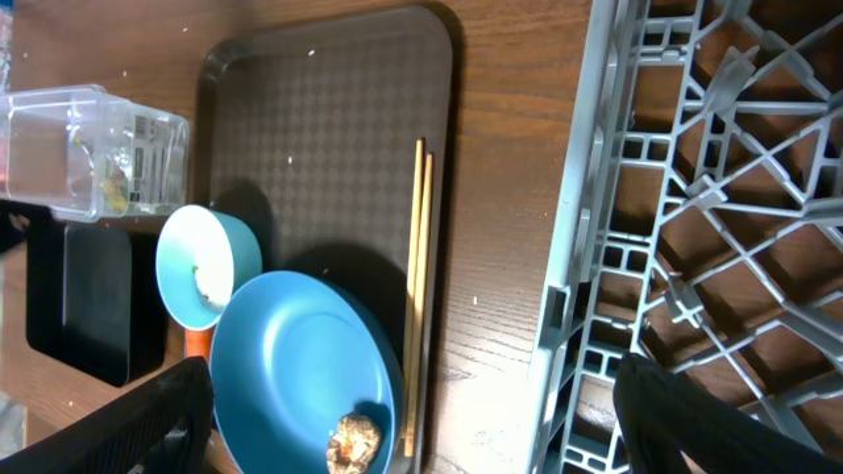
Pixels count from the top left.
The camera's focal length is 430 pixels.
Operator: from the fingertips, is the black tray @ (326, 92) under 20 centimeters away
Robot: no
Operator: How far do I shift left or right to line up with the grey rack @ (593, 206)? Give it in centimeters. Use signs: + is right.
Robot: +9.2
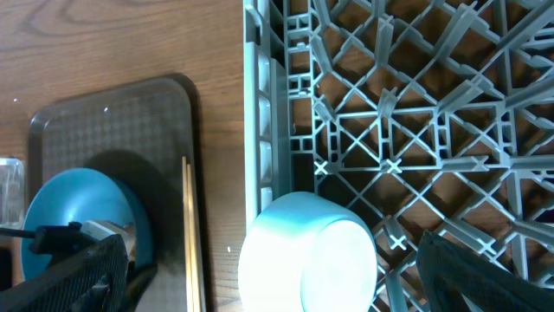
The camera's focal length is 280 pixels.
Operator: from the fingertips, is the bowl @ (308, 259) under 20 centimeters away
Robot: yes
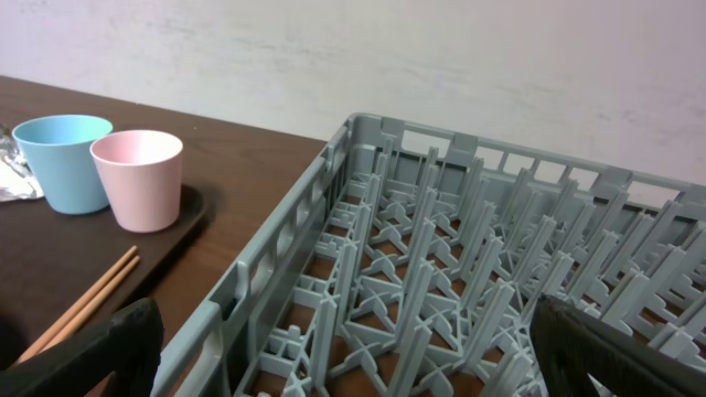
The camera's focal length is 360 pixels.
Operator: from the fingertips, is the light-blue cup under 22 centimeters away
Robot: no
